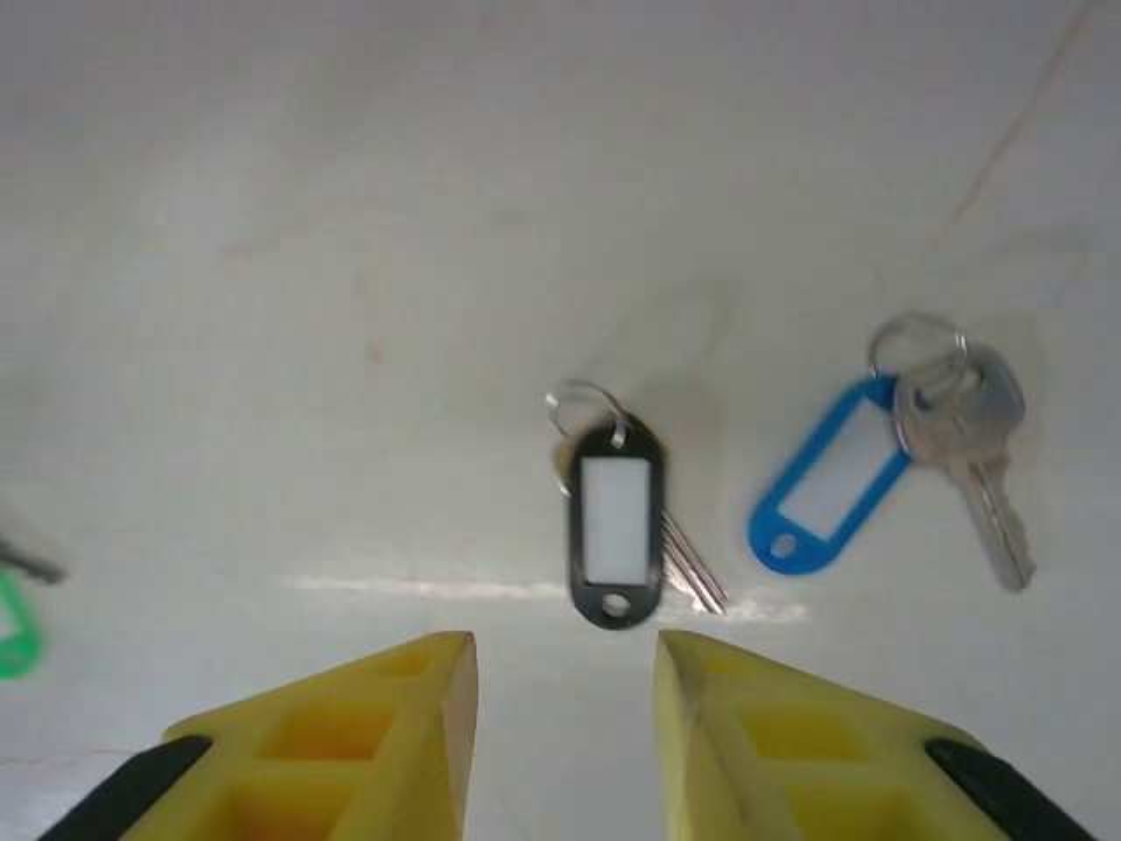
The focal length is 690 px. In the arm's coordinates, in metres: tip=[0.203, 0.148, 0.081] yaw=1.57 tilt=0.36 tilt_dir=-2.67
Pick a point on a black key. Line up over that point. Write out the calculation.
Black key: pixel (615, 512)
Spot straight below the gripper: (613, 525)
Offset right in the image ≈ 0.000 m
Offset up in the image ≈ 0.003 m
Image right, in the arm's axes = (cos(yaw), sin(yaw)) = (cos(1.57), sin(1.57)) = (0.001, 1.000)
Image up, in the arm's axes = (-sin(yaw), cos(yaw)) = (-1.000, 0.001)
Move = offset right × image right + offset up × image up = 0.000 × (0.001, 1.000) + 0.003 × (-1.000, 0.001) = (-0.003, 0.000) m
Target = tip + move = (0.203, 0.148) + (-0.003, 0.000) = (0.200, 0.148) m
Length of the move = √((-0.003)² + 0.000²) = 0.003 m
Already lined up (within 0.02 m)? 0.003 < 0.02, so yes
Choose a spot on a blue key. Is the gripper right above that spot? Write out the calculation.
Blue key: pixel (836, 477)
Spot straight below the gripper: (613, 525)
Offset right in the image ≈ 0.047 m
Offset up in the image ≈ 0.013 m
Image right, in the arm's axes = (cos(yaw), sin(yaw)) = (cos(1.57), sin(1.57)) = (0.001, 1.000)
Image up, in the arm's axes = (-sin(yaw), cos(yaw)) = (-1.000, 0.001)
Move = offset right × image right + offset up × image up = 0.047 × (0.001, 1.000) + 0.013 × (-1.000, 0.001) = (-0.013, 0.047) m
Target = tip + move = (0.203, 0.148) + (-0.013, 0.047) = (0.190, 0.195) m
Length of the move = √((-0.013)² + 0.047²) = 0.049 m
Lined up (within 0.02 m)? 0.049 ≥ 0.02, so no
